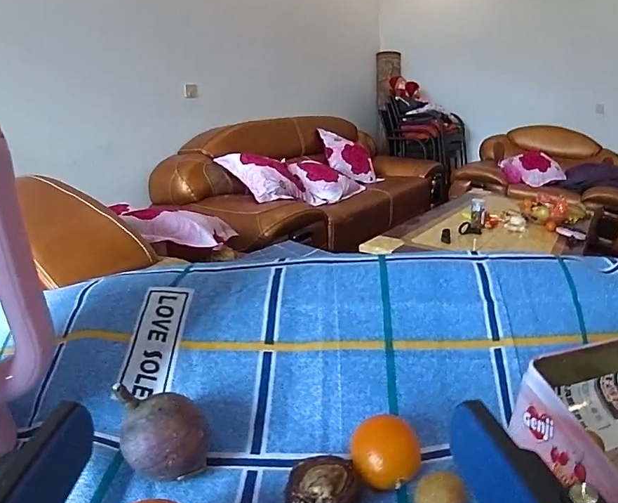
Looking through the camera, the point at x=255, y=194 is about 2.17 m away.
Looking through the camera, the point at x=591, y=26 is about 2.95 m away.
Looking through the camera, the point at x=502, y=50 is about 3.53 m away.
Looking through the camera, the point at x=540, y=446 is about 0.19 m away.
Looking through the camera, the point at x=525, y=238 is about 1.57 m away.
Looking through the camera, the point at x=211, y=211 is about 2.02 m away.
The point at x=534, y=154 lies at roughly 3.10 m from the camera.
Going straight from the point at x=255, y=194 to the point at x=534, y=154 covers 2.37 m.
